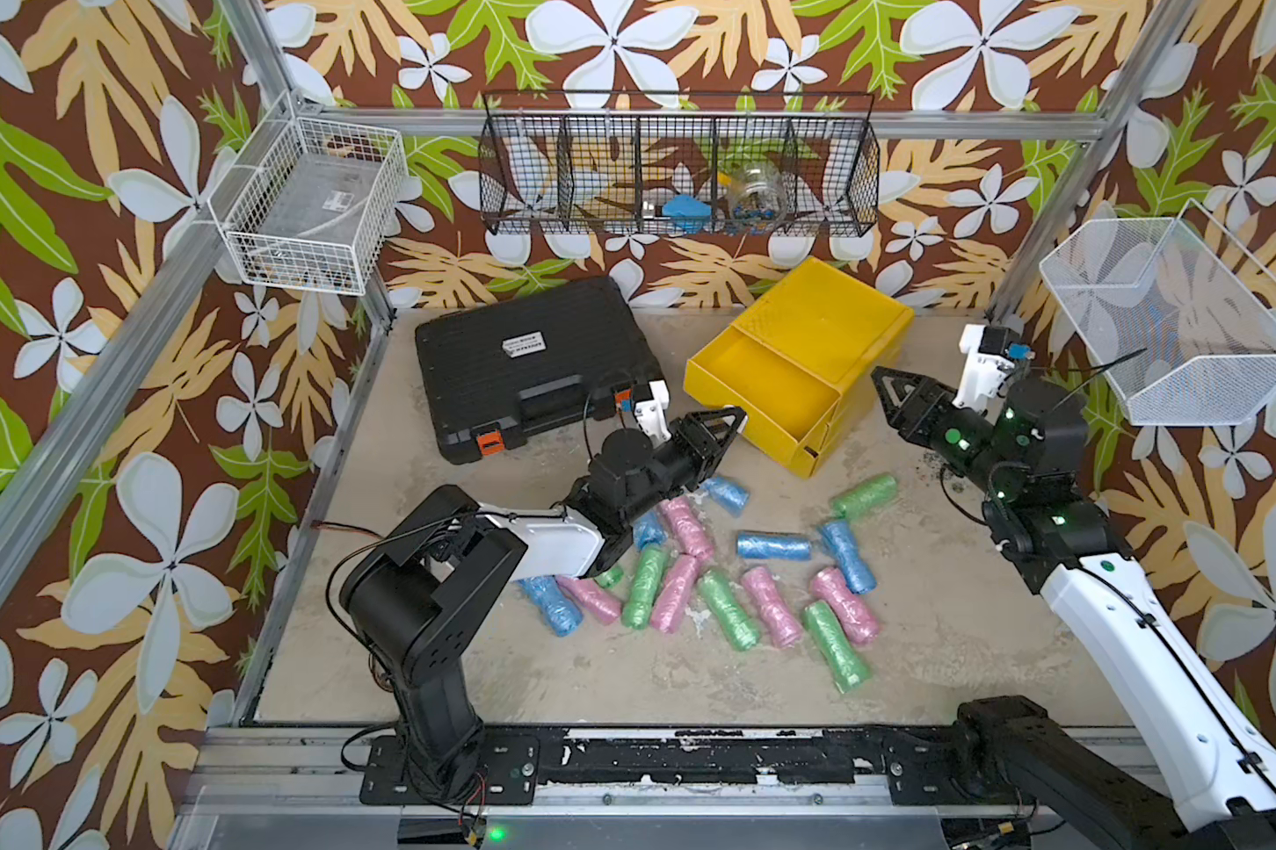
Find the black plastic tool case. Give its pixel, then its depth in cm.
(500, 375), 105.7 cm
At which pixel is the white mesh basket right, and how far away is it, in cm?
(1183, 323), 83.0 cm
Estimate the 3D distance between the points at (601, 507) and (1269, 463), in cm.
73.9
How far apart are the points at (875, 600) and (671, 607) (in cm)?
28.2
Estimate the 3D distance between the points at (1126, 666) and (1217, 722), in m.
0.06
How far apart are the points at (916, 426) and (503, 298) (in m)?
0.84
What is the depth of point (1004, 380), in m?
0.65
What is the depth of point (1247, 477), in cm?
73.5
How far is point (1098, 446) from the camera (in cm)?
99.7
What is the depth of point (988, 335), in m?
0.66
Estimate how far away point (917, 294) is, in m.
1.24
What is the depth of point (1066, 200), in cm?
105.2
